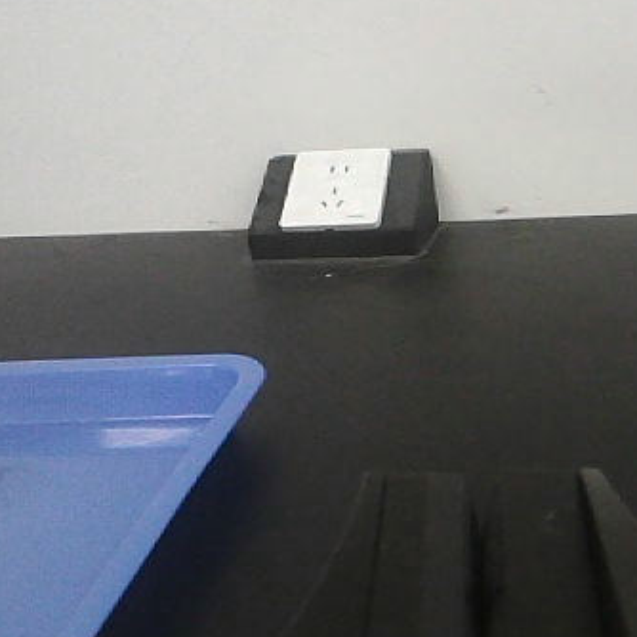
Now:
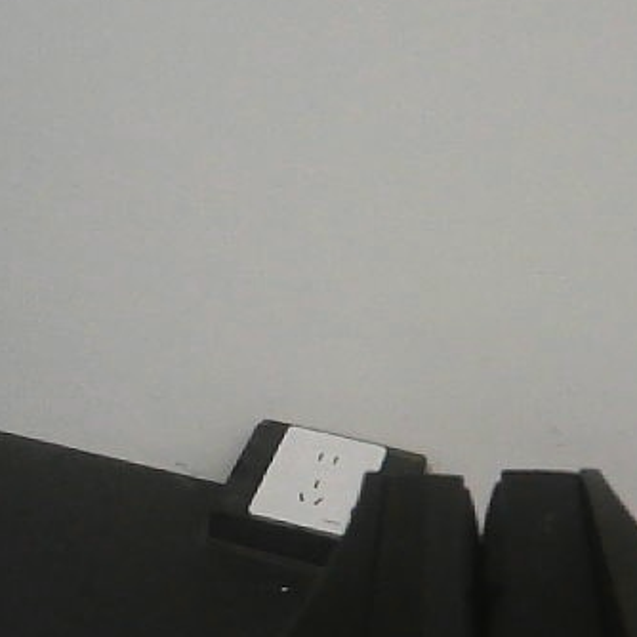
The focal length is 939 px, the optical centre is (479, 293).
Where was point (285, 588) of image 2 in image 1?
[329, 274]
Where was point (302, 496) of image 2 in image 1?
[324, 203]
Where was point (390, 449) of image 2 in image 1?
[394, 150]
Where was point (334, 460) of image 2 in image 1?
[346, 169]
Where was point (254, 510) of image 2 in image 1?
[284, 223]
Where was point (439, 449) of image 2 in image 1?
[440, 140]
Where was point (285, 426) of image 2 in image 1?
[294, 156]
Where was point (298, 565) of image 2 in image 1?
[337, 260]
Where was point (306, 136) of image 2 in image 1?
out of view
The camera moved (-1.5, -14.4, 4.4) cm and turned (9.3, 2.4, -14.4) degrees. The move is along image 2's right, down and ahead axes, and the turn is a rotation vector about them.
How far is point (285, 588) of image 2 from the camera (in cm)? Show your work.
Match in image 1: (329, 274)
Lens distortion: small
Corrected for the turn = (329, 274) rotated by (-9.3, -2.4, 14.4) degrees = (278, 384)
Parallax in y = 384 - 588 = -204 px
Pixels from centre = 384 - 293 = 91 px
Depth = (focal length * move down - pixels from centre * move ahead) / parallax = (939 * (-14.4) - 91 * 4.4) / (-204) = (-13521.6 - 400.4) / (-204) = -13922 / (-204) = 68.2 cm
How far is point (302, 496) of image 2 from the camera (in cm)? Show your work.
Match in image 1: (324, 203)
Lens distortion: small
Corrected for the turn = (324, 203) rotated by (-9.3, -2.4, 14.4) degrees = (293, 313)
Parallax in y = 313 - 496 = -183 px
Pixels from centre = 313 - 293 = 20 px
Depth = (focal length * move down - pixels from centre * move ahead) / parallax = (939 * (-14.4) - 20 * 4.4) / (-183) = (-13521.6 - 88) / (-183) = -13609.6 / (-183) = 74.4 cm
